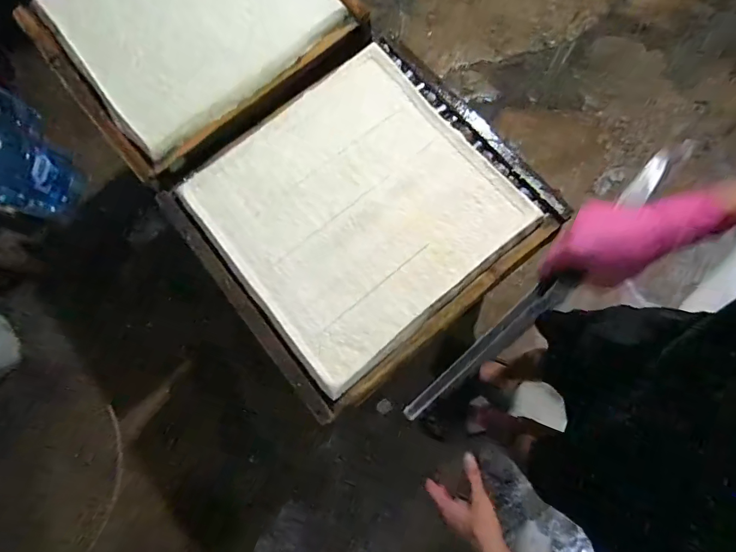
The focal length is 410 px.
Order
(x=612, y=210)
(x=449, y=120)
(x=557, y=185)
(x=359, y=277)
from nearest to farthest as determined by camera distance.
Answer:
1. (x=612, y=210)
2. (x=359, y=277)
3. (x=449, y=120)
4. (x=557, y=185)

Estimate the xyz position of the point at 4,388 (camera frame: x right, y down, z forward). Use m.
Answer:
(-1.367, 0.423, 1.539)

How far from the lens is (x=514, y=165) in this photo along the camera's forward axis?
2.481 ft

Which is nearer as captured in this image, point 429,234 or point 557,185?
point 429,234

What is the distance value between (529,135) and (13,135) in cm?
178.3

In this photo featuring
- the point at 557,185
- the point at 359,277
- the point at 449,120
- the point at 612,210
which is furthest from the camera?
the point at 557,185

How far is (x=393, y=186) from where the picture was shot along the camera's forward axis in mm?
738

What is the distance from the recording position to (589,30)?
151.0 centimetres

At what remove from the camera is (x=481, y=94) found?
4.966 ft

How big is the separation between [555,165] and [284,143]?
1.094m

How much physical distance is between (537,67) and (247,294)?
1428 mm

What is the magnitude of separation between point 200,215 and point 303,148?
22.2cm

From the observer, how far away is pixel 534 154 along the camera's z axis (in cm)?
146.5

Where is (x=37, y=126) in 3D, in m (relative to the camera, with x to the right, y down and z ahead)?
(-1.215, -0.551, 1.508)

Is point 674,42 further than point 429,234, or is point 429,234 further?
point 674,42

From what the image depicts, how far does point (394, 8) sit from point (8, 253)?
5.494ft

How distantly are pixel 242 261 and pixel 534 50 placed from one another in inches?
55.87

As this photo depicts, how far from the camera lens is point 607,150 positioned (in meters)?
1.423

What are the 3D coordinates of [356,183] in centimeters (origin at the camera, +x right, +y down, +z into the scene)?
(-2.1, -16.8, 74.1)

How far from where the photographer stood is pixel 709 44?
1.485 m

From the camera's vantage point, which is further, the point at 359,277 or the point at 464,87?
the point at 464,87

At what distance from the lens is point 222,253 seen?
2.381ft

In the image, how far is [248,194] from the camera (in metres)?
0.746
